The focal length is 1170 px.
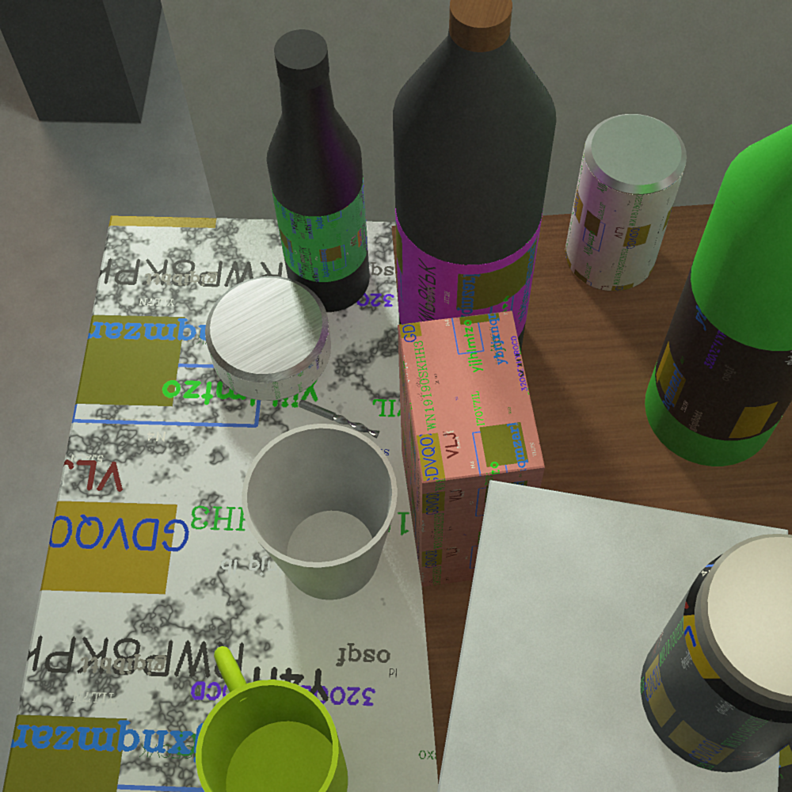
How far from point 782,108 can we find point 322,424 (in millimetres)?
706

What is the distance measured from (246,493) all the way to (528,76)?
0.913ft

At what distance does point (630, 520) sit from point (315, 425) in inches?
8.27

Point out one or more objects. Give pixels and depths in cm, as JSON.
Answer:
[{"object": "bottle", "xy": [317, 178], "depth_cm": 71.8}]

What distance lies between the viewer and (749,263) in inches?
23.46

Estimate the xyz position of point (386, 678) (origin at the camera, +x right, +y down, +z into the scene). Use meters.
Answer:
(-0.006, 0.174, 0.723)

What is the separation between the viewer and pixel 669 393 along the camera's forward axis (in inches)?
29.40

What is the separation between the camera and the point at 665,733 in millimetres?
501

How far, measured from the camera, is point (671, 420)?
0.764m

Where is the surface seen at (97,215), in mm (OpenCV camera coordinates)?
(-497, -302, 1954)

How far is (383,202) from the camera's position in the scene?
1.327 meters

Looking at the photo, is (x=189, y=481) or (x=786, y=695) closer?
(x=786, y=695)

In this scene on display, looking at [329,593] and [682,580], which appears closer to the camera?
[682,580]

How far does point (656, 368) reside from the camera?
0.772m

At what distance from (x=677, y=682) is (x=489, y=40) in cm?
30.8

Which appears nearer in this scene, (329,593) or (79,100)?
(329,593)

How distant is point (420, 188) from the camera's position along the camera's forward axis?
633 mm

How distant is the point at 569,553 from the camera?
22.00 inches
